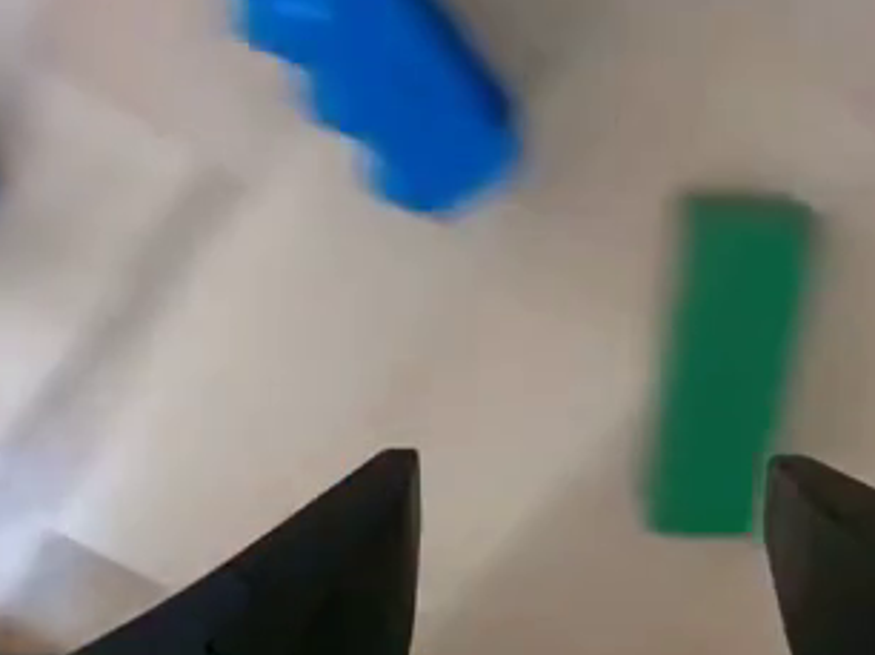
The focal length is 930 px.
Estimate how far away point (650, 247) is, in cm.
19.0
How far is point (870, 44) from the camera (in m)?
0.17
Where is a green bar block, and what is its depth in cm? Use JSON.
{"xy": [727, 361], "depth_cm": 18.5}
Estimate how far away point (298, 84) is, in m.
0.17
